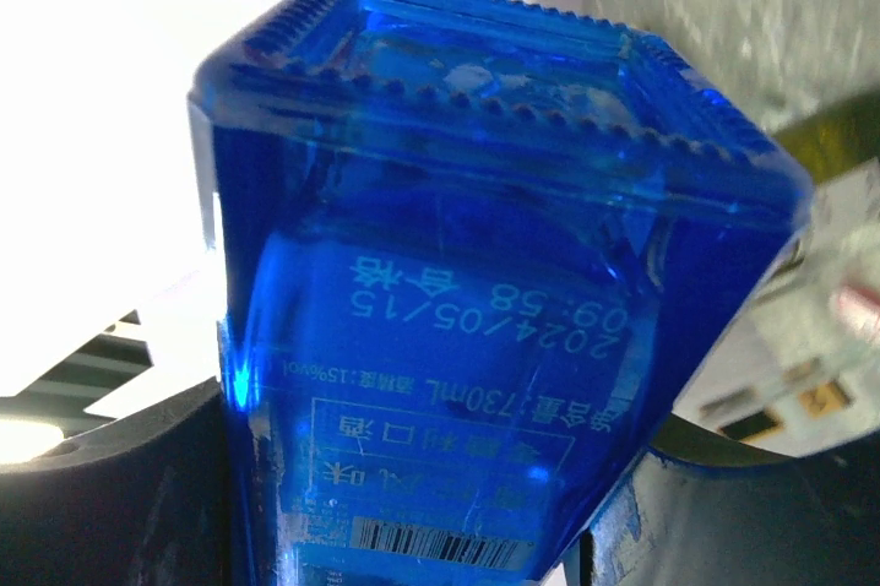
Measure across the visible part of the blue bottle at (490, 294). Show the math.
Physical size ≈ 6.1 cm
Edges: (227, 294), (747, 294)
Apparent size = 747 − 227 = 520 px
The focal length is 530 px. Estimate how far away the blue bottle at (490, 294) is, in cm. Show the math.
Distance from the camera = focal length × physical size / apparent size = 530 × 6.1 / 520 = 6.2 cm
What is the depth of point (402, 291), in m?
0.06
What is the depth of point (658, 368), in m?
0.07
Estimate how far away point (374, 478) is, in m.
0.08
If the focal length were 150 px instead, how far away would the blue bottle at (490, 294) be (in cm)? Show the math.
Distance from the camera = focal length × physical size / apparent size = 150 × 6.1 / 520 = 1.8 cm
